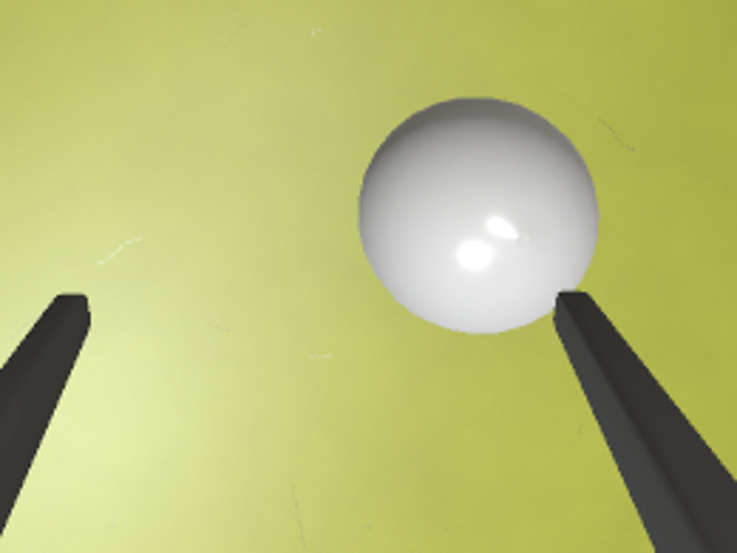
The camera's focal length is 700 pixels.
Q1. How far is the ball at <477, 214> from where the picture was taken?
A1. 17.3 centimetres

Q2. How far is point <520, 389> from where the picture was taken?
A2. 26.4 centimetres

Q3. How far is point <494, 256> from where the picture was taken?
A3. 17.6 centimetres

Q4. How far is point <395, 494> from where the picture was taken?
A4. 26.5 centimetres

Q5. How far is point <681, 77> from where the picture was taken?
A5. 24.4 centimetres

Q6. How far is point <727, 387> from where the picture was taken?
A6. 28.1 centimetres

